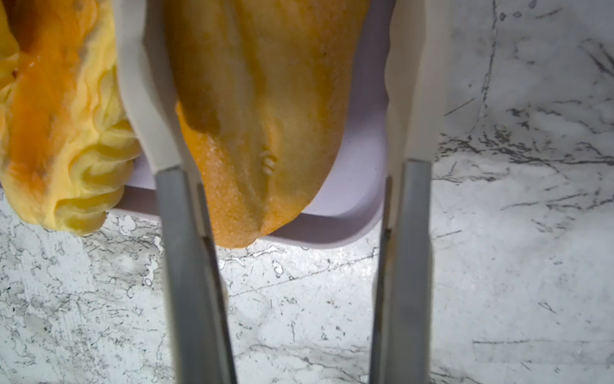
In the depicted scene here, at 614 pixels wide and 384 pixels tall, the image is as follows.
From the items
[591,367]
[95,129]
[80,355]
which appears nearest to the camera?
[95,129]

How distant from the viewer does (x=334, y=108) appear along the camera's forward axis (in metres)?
0.11

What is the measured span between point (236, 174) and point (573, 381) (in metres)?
0.18

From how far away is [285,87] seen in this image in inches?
3.96

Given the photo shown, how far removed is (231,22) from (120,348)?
24.1 cm

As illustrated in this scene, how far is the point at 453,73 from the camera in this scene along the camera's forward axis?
0.13 m

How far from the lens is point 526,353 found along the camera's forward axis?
159mm

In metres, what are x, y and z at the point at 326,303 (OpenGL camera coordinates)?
(0.010, -0.057, -0.181)

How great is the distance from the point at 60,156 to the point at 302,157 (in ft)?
0.33

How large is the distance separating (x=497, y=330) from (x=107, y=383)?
27.7cm

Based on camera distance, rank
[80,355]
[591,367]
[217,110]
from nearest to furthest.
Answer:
[217,110], [591,367], [80,355]

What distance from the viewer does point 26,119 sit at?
13.3 cm

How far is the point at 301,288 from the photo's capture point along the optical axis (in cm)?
18.2

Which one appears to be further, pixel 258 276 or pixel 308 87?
pixel 258 276

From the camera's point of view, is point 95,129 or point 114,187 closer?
point 95,129

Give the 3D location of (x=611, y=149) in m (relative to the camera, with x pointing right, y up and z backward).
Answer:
(0.116, 0.015, -0.124)

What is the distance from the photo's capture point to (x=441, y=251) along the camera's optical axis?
0.506 ft

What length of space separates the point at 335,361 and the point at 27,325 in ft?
0.82

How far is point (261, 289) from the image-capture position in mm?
190

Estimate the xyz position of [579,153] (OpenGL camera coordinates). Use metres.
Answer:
(0.106, 0.014, -0.127)

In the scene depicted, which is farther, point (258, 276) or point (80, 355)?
point (80, 355)

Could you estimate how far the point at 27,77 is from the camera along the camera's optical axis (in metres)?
0.13

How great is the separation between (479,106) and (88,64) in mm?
148
